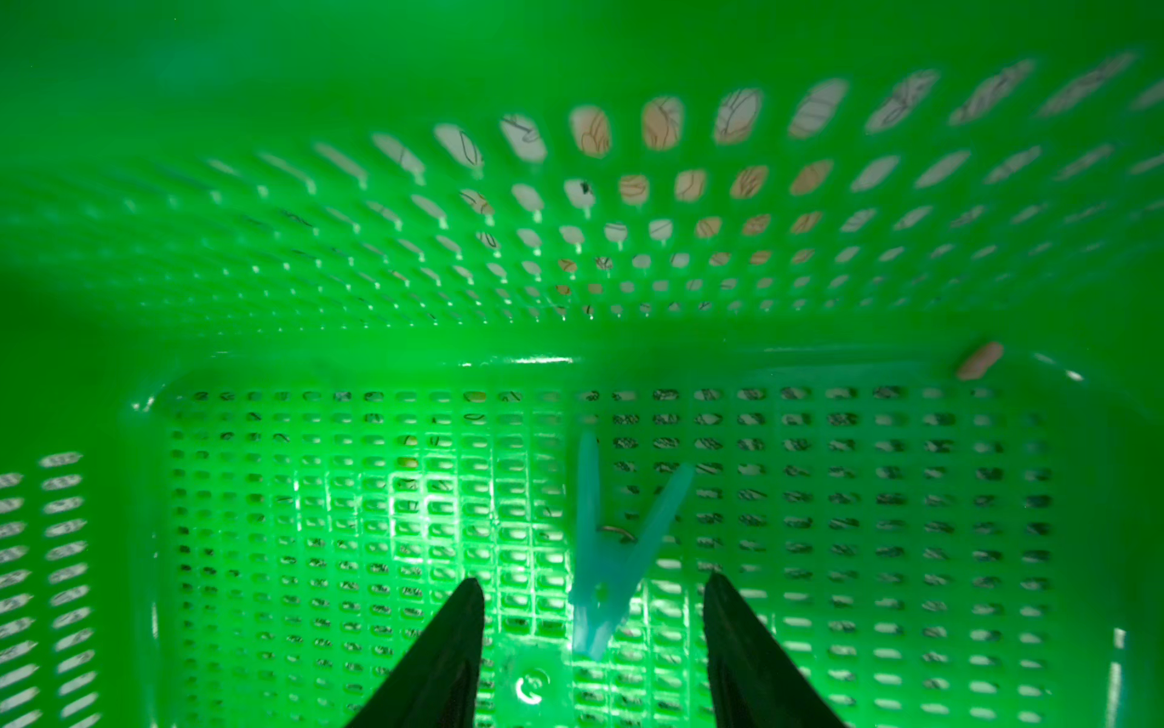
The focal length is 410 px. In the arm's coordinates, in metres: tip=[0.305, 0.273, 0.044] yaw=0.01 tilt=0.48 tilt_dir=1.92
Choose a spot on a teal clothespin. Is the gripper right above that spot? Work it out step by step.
Teal clothespin: pixel (612, 562)
Going straight down, the gripper lands at: (607, 541)
Gap right in the image ≈ 0.002 m
Gap up in the image ≈ -0.006 m
Image right, in the arm's axes = (cos(yaw), sin(yaw)) = (cos(0.01), sin(0.01)) = (1.000, 0.010)
Image up, in the arm's axes = (-sin(yaw), cos(yaw)) = (-0.010, 1.000)
Move = gap right · image right + gap up · image up = 0.002 · (1.000, 0.010) + (-0.006) · (-0.010, 1.000) = (0.002, -0.006) m
New position = tip + move = (0.305, 0.273) + (0.002, -0.006) = (0.307, 0.267) m
Length of the move = √(0.002² + (-0.006)²) = 0.006 m
Lined up (within 0.02 m)? 0.006 < 0.02, so yes
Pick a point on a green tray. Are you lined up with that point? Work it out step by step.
Green tray: pixel (822, 195)
Going straight down, the gripper lands at: (607, 541)
Gap right in the image ≈ 0.043 m
Gap up in the image ≈ 0.078 m
Image right, in the arm's axes = (cos(yaw), sin(yaw)) = (cos(0.01), sin(0.01)) = (1.000, 0.010)
Image up, in the arm's axes = (-sin(yaw), cos(yaw)) = (-0.010, 1.000)
Move = gap right · image right + gap up · image up = 0.043 · (1.000, 0.010) + 0.078 · (-0.010, 1.000) = (0.042, 0.078) m
New position = tip + move = (0.305, 0.273) + (0.042, 0.078) = (0.347, 0.351) m
Length of the move = √(0.042² + 0.078²) = 0.089 m
Lined up (within 0.02 m)? 0.089 ≥ 0.02, so no
